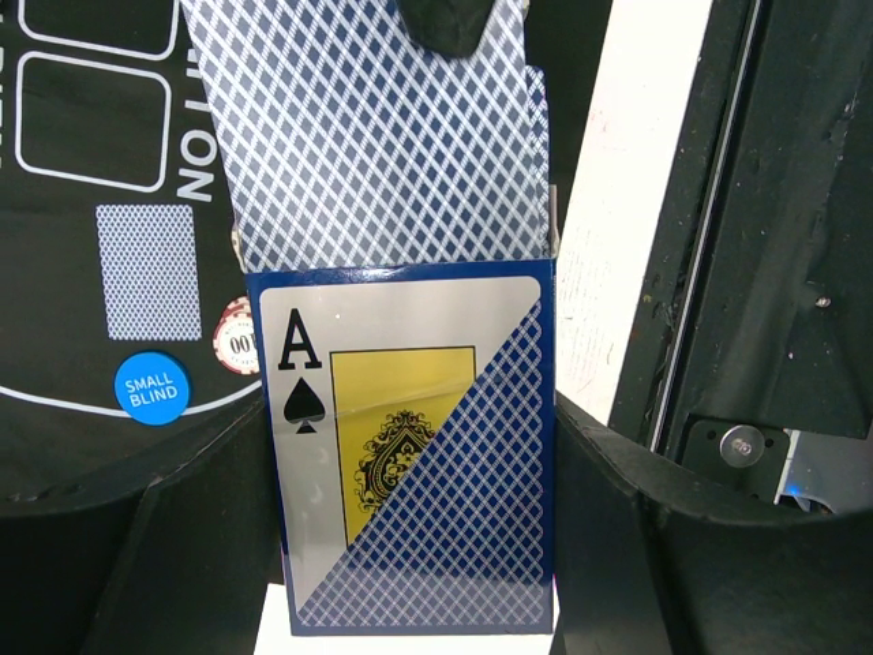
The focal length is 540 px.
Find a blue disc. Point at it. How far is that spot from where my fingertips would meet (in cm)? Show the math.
Where the fingertips would meet: at (415, 395), depth: about 14.9 cm
Blue disc: at (153, 389), depth: about 35.9 cm
Forward = object depth - fingertip depth = 35.9 - 14.9 = 21.0 cm
Right of the fingertips: about -18.4 cm
Down from the fingertips: about 2.0 cm
Straight-line distance = sqrt(forward^2 + right^2 + down^2) = sqrt(21.0^2 + (-18.4)^2 + 2.0^2) = 28.0 cm
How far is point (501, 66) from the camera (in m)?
0.104
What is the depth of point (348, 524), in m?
0.123
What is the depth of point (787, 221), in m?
0.338
